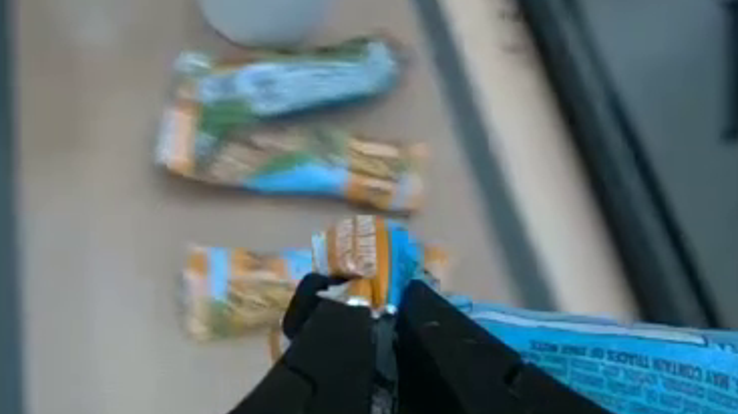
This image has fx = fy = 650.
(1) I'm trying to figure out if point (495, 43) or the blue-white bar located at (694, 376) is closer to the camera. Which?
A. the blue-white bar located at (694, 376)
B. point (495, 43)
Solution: A. the blue-white bar located at (694, 376)
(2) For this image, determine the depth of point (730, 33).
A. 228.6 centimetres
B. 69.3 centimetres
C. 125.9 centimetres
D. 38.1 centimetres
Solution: A. 228.6 centimetres
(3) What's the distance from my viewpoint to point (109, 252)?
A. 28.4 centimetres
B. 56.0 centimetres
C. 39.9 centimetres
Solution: A. 28.4 centimetres
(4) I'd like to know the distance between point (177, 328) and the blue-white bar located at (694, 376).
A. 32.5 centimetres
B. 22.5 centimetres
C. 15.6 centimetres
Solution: B. 22.5 centimetres
